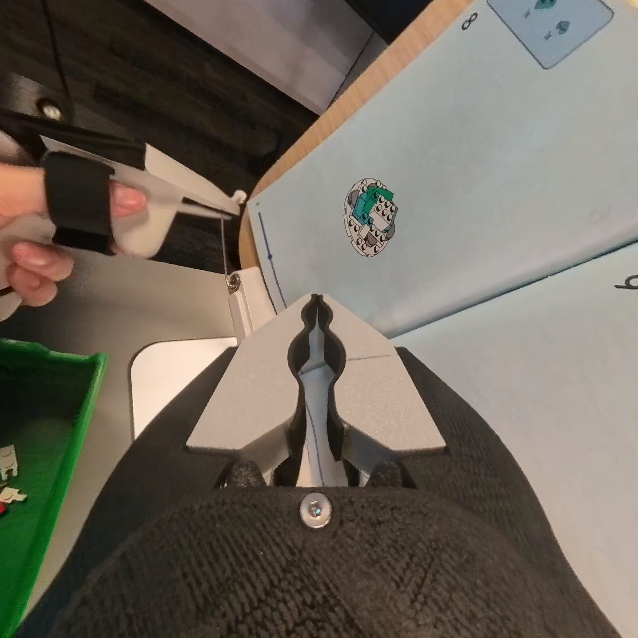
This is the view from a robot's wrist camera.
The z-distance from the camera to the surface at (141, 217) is 6.2 inches.
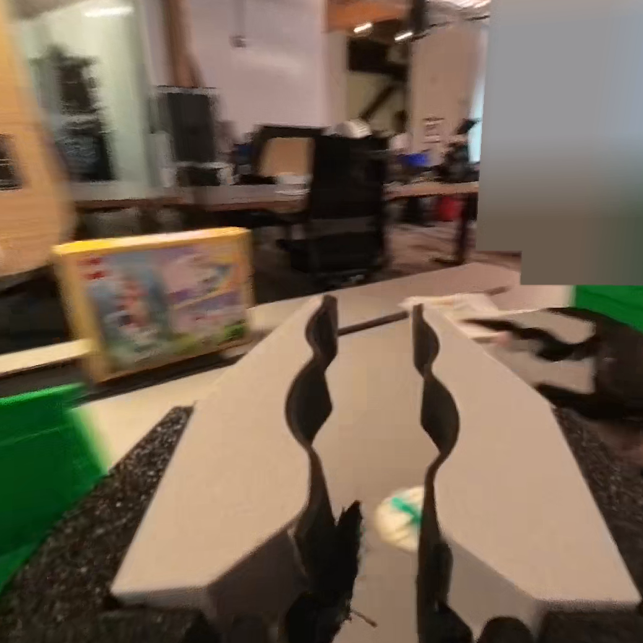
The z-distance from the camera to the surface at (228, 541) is 2.7 inches.
